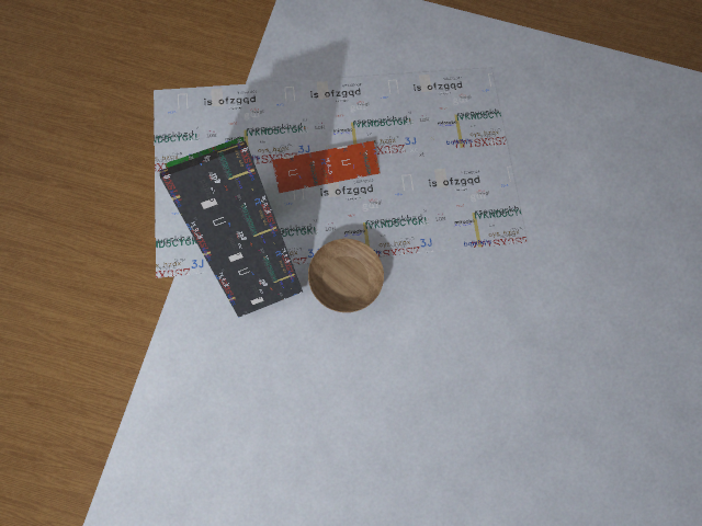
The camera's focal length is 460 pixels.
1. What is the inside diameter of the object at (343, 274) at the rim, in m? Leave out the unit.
0.10
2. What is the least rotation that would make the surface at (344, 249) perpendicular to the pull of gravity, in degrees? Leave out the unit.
45
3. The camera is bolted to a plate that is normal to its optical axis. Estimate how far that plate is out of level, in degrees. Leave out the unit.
14
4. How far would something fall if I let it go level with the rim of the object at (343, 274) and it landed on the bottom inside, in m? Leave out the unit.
0.02
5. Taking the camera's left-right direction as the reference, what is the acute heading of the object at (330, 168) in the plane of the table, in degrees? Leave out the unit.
13
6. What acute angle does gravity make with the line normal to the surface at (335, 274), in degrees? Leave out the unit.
0
